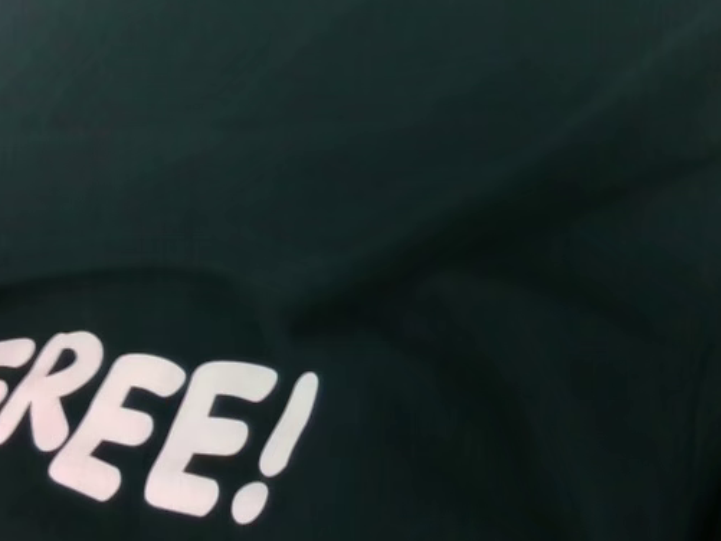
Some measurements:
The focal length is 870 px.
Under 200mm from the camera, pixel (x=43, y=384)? no
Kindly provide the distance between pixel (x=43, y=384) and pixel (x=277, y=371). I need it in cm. Straight line: 10.2cm.
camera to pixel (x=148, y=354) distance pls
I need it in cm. The camera is 34.1cm from pixel (x=148, y=354).
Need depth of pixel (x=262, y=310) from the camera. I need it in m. About 0.331m from the camera.
